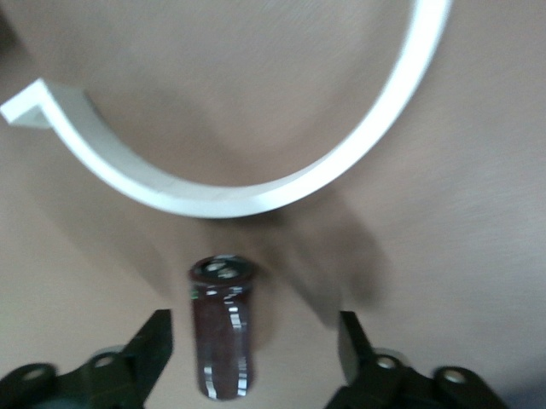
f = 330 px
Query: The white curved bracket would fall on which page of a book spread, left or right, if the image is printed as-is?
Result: Left.
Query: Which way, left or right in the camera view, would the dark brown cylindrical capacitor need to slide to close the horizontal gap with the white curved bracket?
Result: Left.
